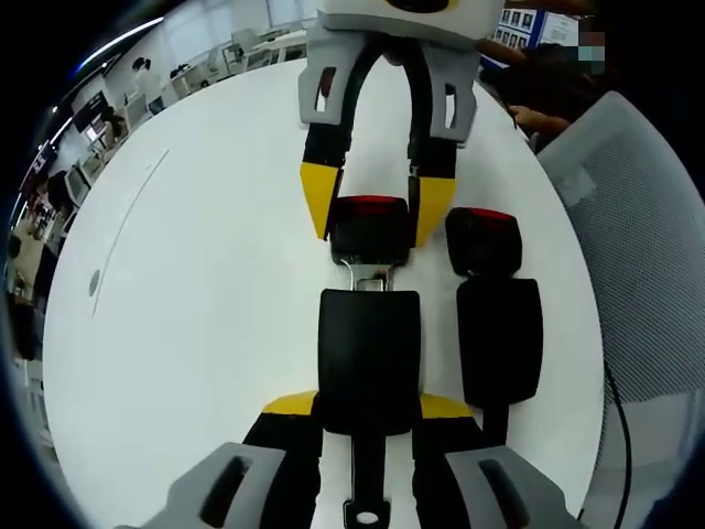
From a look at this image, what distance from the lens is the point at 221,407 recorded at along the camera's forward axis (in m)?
0.124

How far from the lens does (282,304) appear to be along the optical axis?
0.152m

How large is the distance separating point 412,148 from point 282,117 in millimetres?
227

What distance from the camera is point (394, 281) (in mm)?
158

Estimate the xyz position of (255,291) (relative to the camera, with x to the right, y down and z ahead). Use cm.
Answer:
(-7.6, 0.8, 15.5)

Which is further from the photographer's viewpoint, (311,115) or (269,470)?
(311,115)

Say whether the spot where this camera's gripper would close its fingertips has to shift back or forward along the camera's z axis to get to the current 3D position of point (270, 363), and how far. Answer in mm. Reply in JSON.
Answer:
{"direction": "forward", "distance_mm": 22}

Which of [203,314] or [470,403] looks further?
[203,314]

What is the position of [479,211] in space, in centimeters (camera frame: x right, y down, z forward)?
(8.3, -4.9, 14.5)

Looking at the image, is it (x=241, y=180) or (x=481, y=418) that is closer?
(x=481, y=418)

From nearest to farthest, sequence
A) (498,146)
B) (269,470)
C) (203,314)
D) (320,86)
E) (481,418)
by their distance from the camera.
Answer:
(269,470), (320,86), (481,418), (203,314), (498,146)

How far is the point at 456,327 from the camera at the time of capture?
0.477 ft

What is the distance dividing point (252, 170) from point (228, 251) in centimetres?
9.6

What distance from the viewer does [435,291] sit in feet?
0.508

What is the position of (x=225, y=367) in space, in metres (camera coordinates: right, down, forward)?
(-0.094, 0.060, 0.135)

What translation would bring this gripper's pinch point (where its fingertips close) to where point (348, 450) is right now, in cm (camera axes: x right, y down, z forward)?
(-1.1, 4.6, 0.2)

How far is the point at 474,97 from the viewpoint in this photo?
9.3 cm

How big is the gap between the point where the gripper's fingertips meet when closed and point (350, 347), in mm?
30

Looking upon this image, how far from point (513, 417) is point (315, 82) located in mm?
249

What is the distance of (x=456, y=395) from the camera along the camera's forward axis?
0.425ft

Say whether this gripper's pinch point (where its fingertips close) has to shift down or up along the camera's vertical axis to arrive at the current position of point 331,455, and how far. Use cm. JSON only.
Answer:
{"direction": "down", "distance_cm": 5.0}

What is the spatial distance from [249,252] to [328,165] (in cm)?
9.2

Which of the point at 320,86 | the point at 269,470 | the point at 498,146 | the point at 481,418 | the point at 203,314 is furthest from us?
the point at 498,146

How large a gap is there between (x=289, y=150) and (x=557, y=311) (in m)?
0.301

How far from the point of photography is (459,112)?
3.93 inches

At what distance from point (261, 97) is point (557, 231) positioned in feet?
1.535

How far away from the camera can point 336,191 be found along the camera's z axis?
5.31 inches
